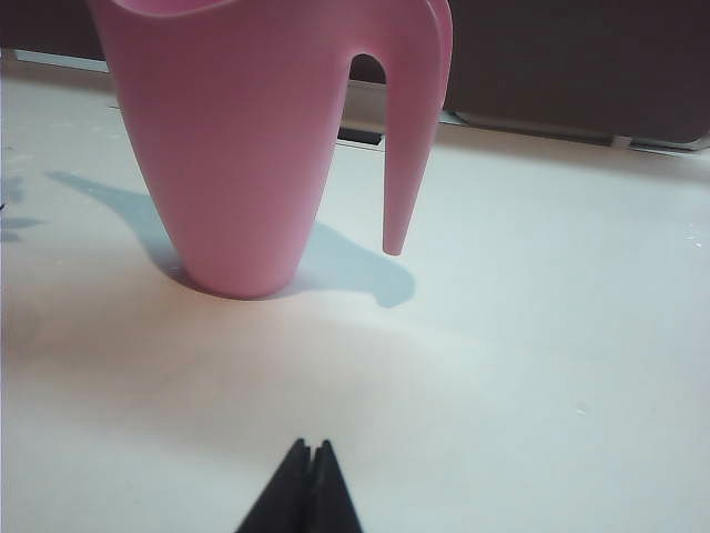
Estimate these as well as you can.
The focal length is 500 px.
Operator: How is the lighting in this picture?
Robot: Bright, with visible shadows
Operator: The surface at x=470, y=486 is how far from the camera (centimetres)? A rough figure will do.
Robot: Around 25 cm.
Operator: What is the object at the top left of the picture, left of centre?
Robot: It is a pink jug with an open-ended handle.
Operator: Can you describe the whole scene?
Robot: A pink jug with a downward-pointing handle stands on a pale, smooth surface and casts bluish shadows. Dark, flat-sided objects are behind it along the top of the view. The dark tips of a gripper show at the bottom edge.
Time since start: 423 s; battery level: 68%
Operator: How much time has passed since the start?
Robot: 423 s
